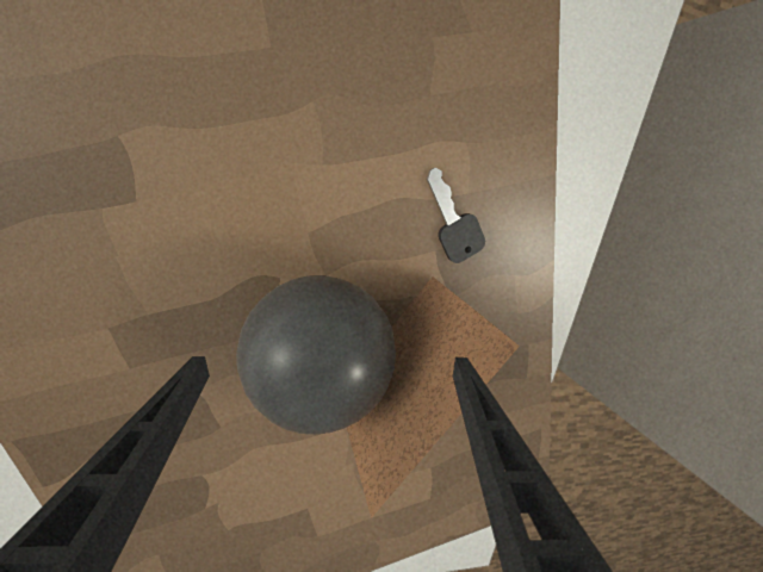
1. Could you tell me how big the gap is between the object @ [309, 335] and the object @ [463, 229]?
About 0.050 m.
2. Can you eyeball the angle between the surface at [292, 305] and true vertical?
About 25°.
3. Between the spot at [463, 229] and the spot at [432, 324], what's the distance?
About 0.053 m.
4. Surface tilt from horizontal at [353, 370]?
About 23°.
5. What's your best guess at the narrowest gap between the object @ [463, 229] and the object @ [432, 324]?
About 0.012 m.
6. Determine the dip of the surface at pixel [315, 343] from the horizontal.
About 36°.
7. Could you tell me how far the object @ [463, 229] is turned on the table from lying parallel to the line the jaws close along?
About 61°.
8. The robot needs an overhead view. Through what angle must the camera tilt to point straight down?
About 25°.
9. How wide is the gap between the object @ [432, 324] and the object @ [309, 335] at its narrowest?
About 0.005 m.
